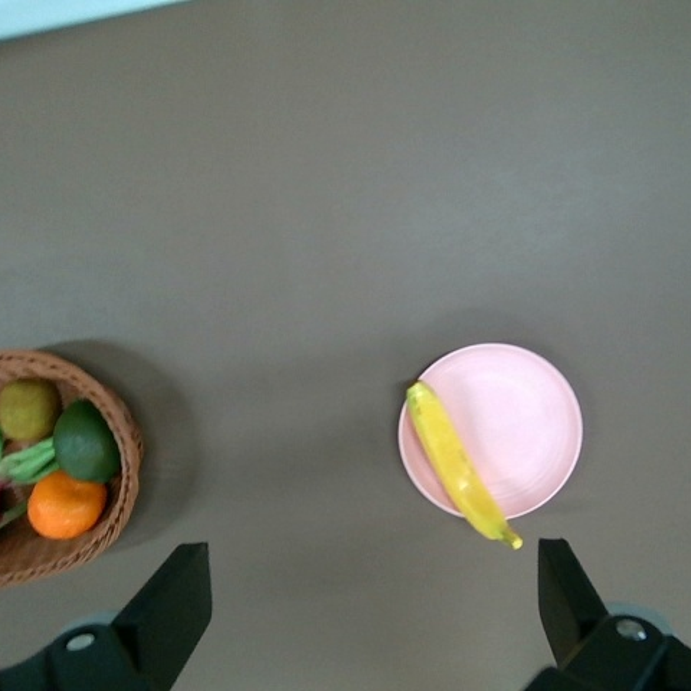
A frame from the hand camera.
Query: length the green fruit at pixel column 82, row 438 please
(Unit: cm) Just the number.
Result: 8.3
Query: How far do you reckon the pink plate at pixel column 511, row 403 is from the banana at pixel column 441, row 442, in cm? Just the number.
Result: 9.3
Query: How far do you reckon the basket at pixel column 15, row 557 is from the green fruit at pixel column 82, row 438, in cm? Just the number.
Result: 18.2
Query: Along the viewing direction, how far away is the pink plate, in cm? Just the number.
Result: 61.5
